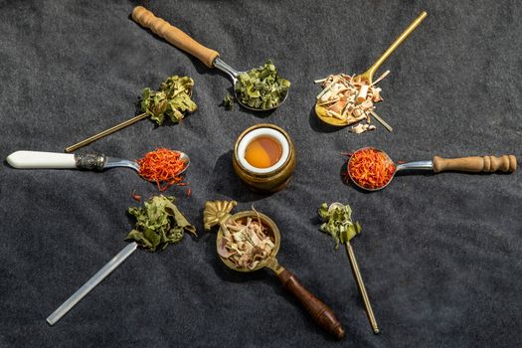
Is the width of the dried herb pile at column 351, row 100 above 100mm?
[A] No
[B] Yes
A
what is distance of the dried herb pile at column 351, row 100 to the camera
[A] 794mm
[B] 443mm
A
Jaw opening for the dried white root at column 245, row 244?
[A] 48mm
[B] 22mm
A
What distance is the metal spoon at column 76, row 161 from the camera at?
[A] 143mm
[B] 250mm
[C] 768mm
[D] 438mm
C
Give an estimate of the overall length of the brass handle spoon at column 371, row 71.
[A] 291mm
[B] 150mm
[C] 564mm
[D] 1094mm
B
